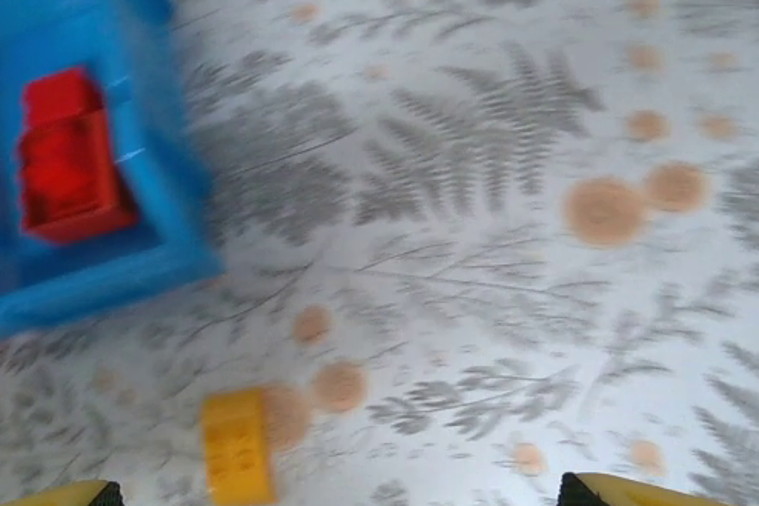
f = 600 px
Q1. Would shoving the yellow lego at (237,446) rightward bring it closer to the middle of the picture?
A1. yes

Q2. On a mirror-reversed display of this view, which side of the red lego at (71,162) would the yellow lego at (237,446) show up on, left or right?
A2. left

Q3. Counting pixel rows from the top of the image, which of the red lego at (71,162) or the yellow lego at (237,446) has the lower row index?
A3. the red lego

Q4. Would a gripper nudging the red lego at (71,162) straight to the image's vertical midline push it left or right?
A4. right

